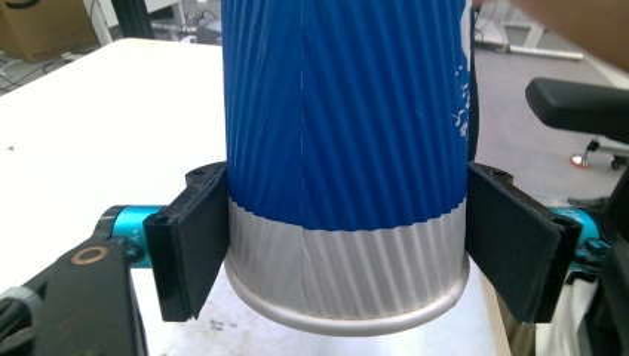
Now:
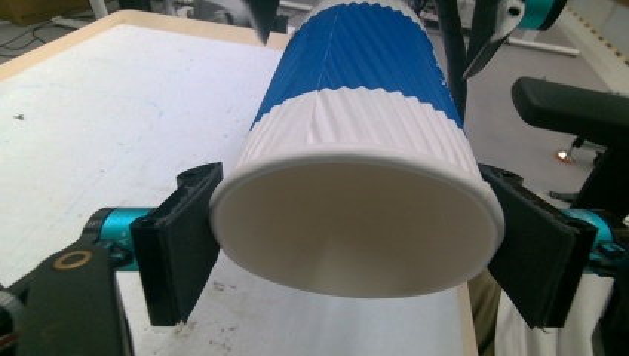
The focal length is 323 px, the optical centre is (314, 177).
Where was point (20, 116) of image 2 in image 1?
[11, 147]
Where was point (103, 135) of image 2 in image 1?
[95, 162]
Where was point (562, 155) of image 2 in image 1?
[578, 159]
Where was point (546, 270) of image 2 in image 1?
on the gripper
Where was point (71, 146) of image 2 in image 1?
[62, 175]
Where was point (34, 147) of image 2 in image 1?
[23, 178]
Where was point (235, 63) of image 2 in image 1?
hidden
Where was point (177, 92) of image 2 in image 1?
[174, 114]
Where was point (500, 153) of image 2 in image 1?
[512, 161]
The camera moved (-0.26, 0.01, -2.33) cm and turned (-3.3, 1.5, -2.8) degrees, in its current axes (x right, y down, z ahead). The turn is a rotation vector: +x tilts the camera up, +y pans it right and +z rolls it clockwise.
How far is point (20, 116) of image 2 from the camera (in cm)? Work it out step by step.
Match in image 1: (11, 147)
Lens distortion: small
Corrected for the turn = (11, 147) rotated by (3.3, -1.5, 2.8) degrees = (-6, 112)
Shift in x = -6 − 20 = -26 px
Pixels from centre = -6 − 314 = -320 px
Depth = (focal length × move right − pixels from centre × move ahead) ÷ shift = (323 × (-0.26) − (-320) × (-2.33)) ÷ (-26) = (-83.98 − 745.6) ÷ (-26) = -829.58 ÷ (-26) = 31.9 cm
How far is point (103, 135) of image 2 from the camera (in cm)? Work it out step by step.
Match in image 1: (95, 162)
Lens distortion: small
Corrected for the turn = (95, 162) rotated by (3.3, -1.5, 2.8) degrees = (83, 132)
Shift in x = 83 − 103 = -20 px
Pixels from centre = 83 − 314 = -231 px
Depth = (focal length × move right − pixels from centre × move ahead) ÷ shift = (323 × (-0.26) − (-231) × (-2.33)) ÷ (-20) = (-83.98 − 538.23) ÷ (-20) = -622.21 ÷ (-20) = 31.1 cm
